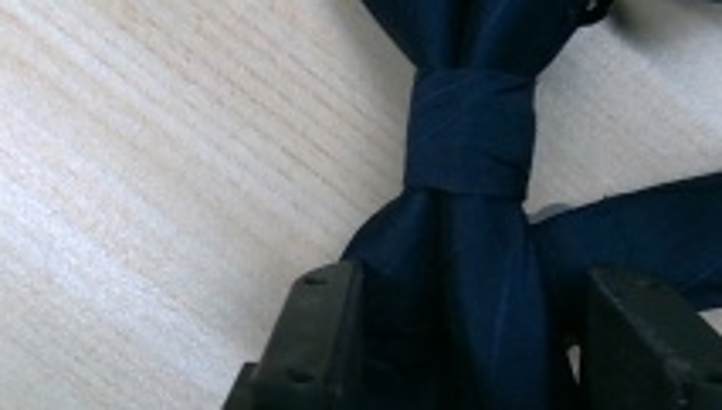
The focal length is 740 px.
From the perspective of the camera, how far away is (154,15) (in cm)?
11.7

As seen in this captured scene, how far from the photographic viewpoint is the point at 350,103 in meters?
0.118

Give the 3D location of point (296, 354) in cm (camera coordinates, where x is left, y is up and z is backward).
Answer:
(0.6, -1.5, -7.4)

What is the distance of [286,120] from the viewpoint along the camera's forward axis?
0.118 m

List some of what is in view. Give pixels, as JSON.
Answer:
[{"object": "bow tie", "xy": [462, 191]}]

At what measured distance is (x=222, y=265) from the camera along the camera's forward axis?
4.67 inches

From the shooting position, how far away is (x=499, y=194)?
9.1 cm

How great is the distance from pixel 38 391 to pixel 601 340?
8.8 cm

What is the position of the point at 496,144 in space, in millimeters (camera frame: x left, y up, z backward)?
(-17, 7, -91)

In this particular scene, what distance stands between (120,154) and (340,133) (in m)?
0.034

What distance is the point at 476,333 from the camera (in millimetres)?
89

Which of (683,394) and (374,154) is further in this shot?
(374,154)

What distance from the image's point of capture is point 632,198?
10.7 cm

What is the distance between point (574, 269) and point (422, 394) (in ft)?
0.087

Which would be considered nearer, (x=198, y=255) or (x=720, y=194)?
(x=720, y=194)

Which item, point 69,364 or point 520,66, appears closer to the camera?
point 520,66

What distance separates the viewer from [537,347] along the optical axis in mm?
90
